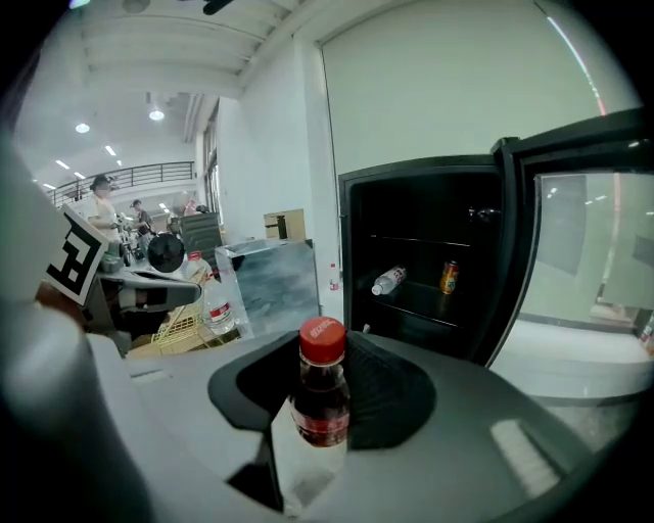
The can at (449, 276) has a depth from the camera of 44.1 cm.
In the comparison between pixel (328, 262) and the shelf at (424, 302), the closer to the camera is the shelf at (424, 302).
The range from the camera to pixel (336, 148) is 99.5 cm.
Out of pixel (365, 337) and pixel (223, 193), closest to the camera is pixel (365, 337).
The photo places pixel (186, 233) at a depth of 154.2 cm.
The z-distance from the camera to pixel (251, 117) is 128.3 cm.
As the crow flies, the shelf at (424, 302) to the can at (449, 276) is 13.1 cm.
Taking depth into account, pixel (223, 193) and pixel (328, 262) are 243.1 cm apart.
